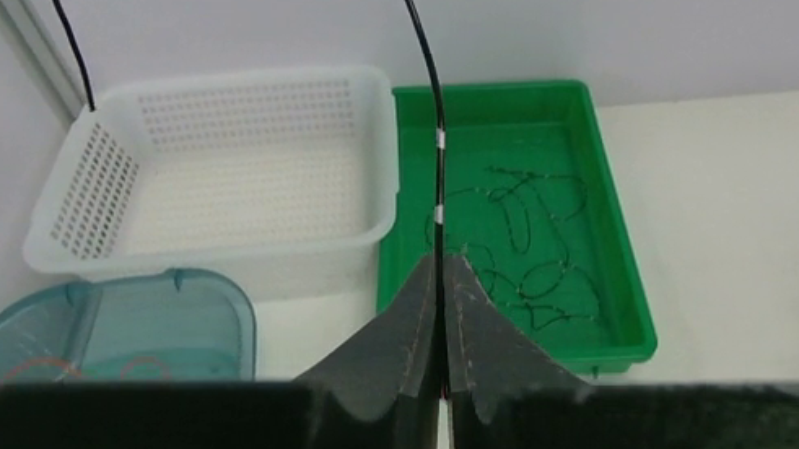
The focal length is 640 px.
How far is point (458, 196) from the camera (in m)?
0.746
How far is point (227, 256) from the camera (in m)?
0.576
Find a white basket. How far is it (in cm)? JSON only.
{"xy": [256, 176], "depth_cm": 77.4}
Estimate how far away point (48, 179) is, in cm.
69.8
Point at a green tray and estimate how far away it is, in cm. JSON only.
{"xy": [534, 217], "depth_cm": 72.1}
